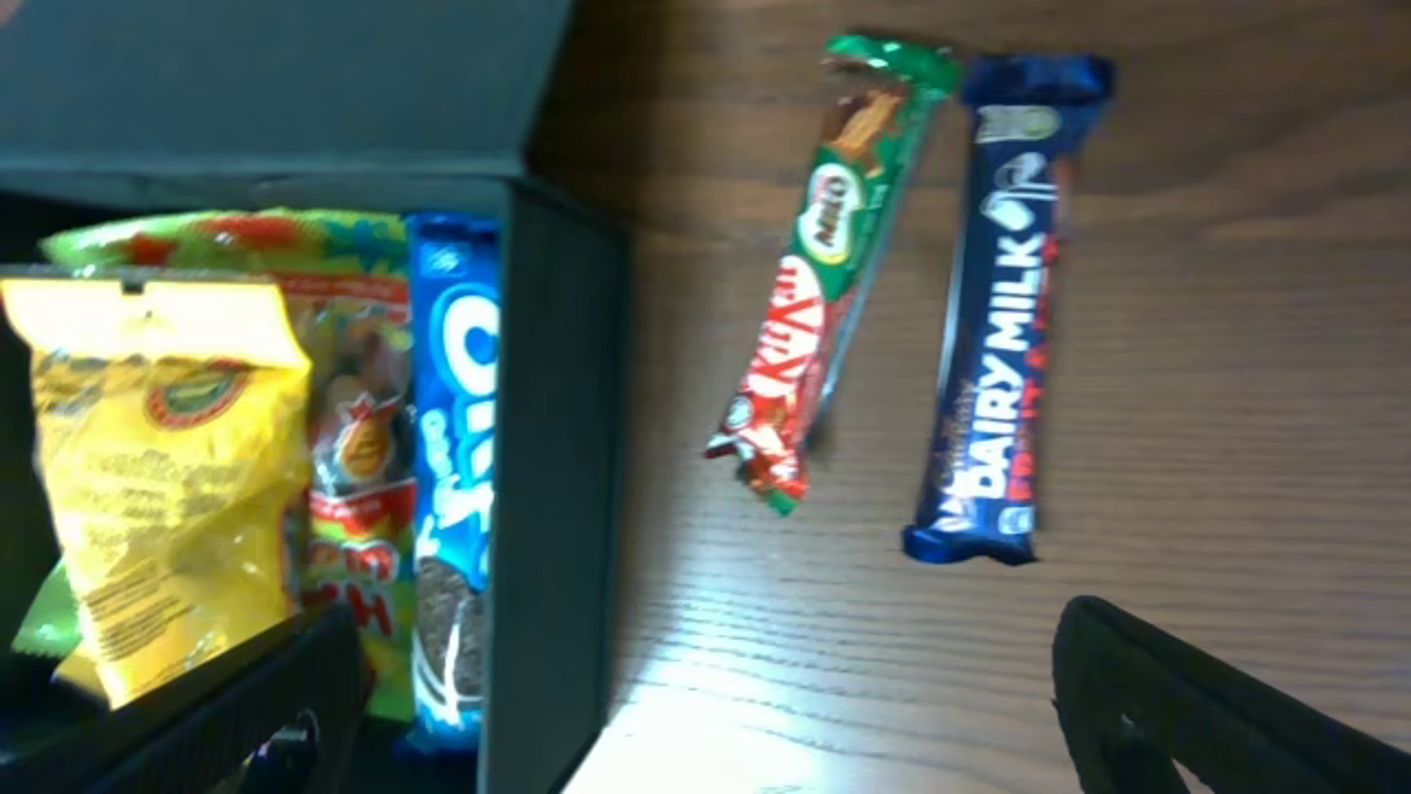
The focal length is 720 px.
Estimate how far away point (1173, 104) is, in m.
0.202
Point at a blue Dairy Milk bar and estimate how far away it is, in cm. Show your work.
Position in the image: (997, 309)
Edge pixels: (973, 556), (1043, 58)
Span in pixels = √((1043 − 973)² + (556 − 58)²) = 503 px
Physical span ≈ 13.9 cm
Distance = focal length × physical span ÷ span in pixels = 720 × 13.9 ÷ 503 = 19.9 cm
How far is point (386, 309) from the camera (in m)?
0.240
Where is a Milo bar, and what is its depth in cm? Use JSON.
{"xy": [821, 279], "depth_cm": 20.5}
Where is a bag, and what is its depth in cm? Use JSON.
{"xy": [168, 420], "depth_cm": 20.6}
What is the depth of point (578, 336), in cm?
21.4
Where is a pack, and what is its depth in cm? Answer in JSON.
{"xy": [450, 550], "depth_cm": 22.4}
